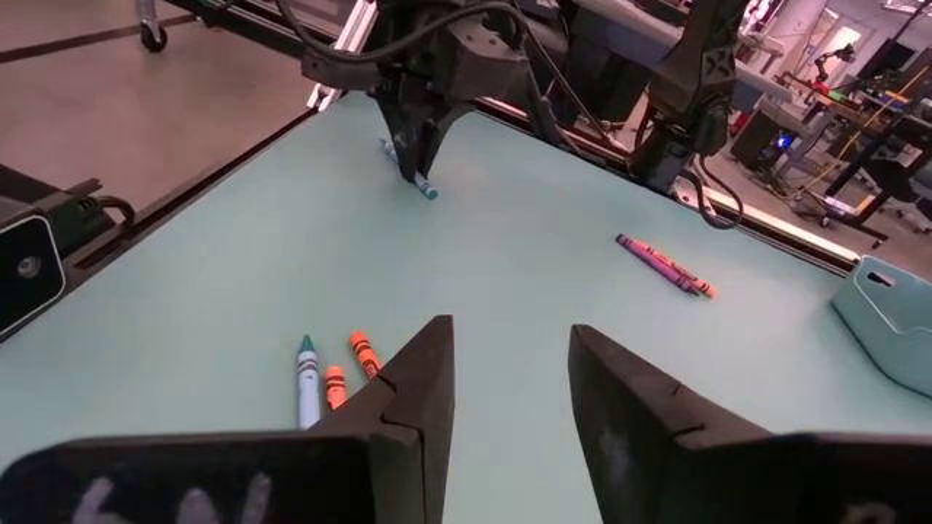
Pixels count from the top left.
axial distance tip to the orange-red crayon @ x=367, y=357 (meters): 0.113
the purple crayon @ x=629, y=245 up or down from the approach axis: down
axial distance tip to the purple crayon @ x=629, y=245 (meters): 0.328
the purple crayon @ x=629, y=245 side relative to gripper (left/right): right
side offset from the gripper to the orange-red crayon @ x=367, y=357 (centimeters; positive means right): -6.5
